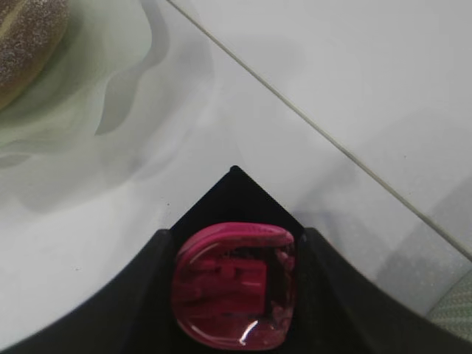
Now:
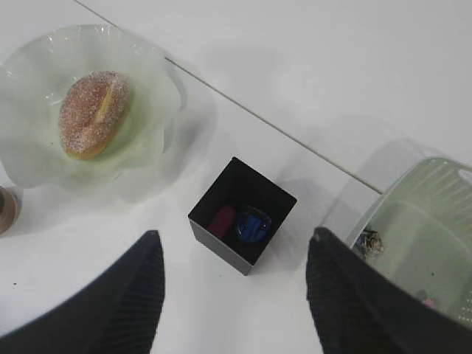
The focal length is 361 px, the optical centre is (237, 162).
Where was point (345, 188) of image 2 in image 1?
[409, 238]
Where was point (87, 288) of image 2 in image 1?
on the gripper
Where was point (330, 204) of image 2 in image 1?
[381, 263]
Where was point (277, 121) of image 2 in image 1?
[310, 108]
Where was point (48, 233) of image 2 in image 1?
out of view
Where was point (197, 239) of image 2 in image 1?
hidden
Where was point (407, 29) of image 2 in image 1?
out of view
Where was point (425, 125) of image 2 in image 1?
out of view
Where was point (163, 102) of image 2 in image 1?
[121, 42]
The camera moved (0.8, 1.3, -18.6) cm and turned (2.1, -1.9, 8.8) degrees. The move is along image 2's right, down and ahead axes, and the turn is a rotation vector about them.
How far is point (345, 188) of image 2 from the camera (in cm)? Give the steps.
In image 1: (409, 238)
Lens distortion: small
Without the rotation = (409, 238) rotated by (-2.1, 1.9, -8.8) degrees = (436, 224)
Disparity in x = 436 - 345 = 91 px
Pixels from centre = 436 - 237 = 199 px
Depth = (focal length * move right - pixels from centre * move ahead) / disparity = (361 * 0.8 - 199 * (-18.6)) / 91 = (288.8 - (-3701.4)) / 91 = 3990.2 / 91 = 43.8 cm
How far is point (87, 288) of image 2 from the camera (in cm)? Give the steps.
In image 1: it moves with the camera, so can't triangulate
Depth: about 8.3 cm
